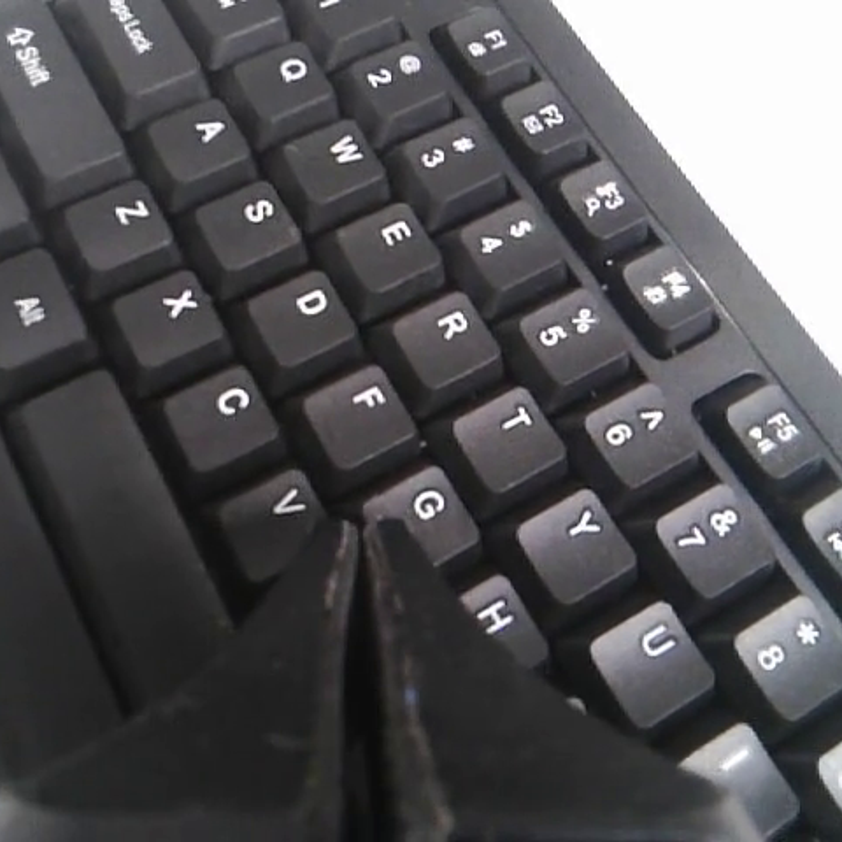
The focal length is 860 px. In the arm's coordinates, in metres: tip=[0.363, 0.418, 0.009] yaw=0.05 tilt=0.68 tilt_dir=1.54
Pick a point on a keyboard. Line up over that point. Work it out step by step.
Keyboard: pixel (195, 279)
Going straight down, the gripper lands at: (355, 629)
Error right in the picture: about -0.027 m
Error up in the picture: about 0.055 m
Picture right, in the arm's axes = (cos(yaw), sin(yaw)) = (cos(0.05), sin(0.05)) = (0.999, 0.050)
Picture up, in the arm's axes = (-sin(yaw), cos(yaw)) = (-0.050, 0.999)
Move = error right * picture right + error up * picture up = -0.027 * (0.999, 0.050) + 0.055 * (-0.050, 0.999) = (-0.030, 0.054) m
New position = tip + move = (0.363, 0.418) + (-0.030, 0.054) = (0.333, 0.472) m
Distance to move = sqrt((-0.030)^2 + 0.054^2) = 0.062 m
Lined up before moving (within 0.02 m)? 0.062 >= 0.02, so no
